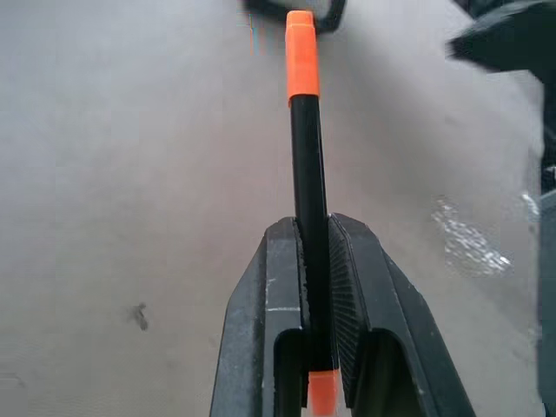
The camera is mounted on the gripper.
What's the camera depth reading for the spot at pixel (146, 193), in millimetres? Leave out the unit.
120
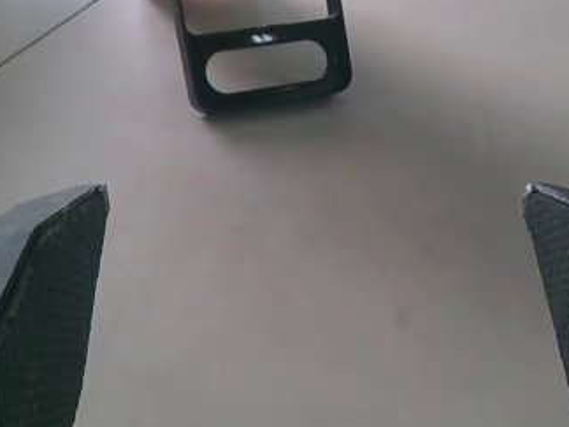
What's the camera depth reading for the spot at pixel (271, 160), in millimetres? Leave out the unit.
278
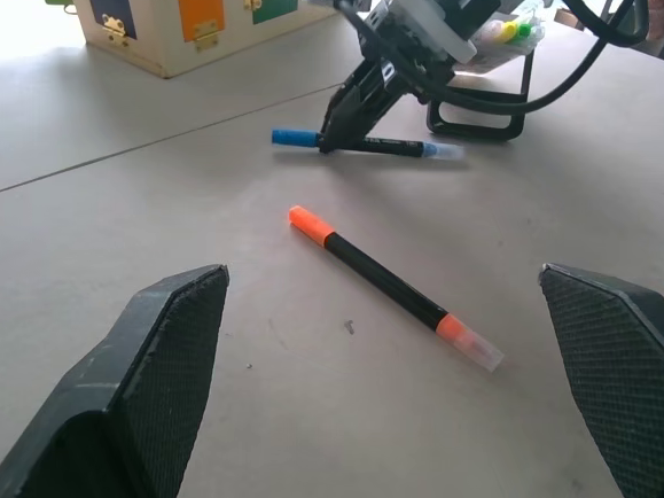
What's the camera depth reading for the spot at pixel (473, 335), in millimetres? Leave out the unit.
206
